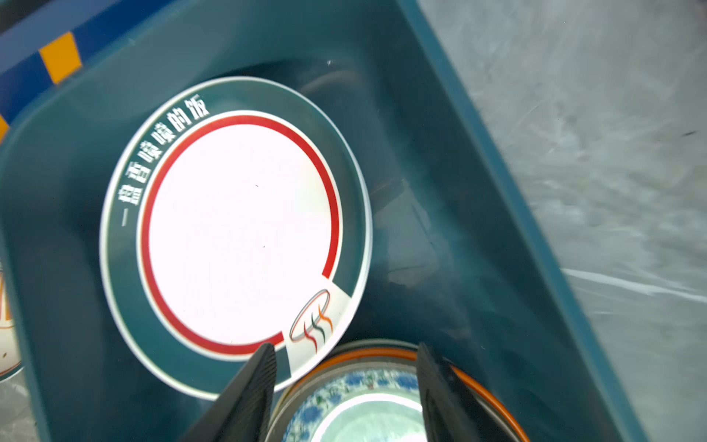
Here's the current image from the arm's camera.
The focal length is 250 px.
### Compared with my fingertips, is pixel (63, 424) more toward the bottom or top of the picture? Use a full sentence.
Pixel (63, 424) is nearer the bottom of the picture than the fingertips.

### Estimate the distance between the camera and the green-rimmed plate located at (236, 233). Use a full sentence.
The scene depth at the green-rimmed plate located at (236, 233) is 172 millimeters.

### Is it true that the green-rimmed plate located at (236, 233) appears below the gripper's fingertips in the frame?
No.

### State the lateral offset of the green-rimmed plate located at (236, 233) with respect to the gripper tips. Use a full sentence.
Compared with the fingertips, the green-rimmed plate located at (236, 233) sits off to the side by 73 millimeters to the left.

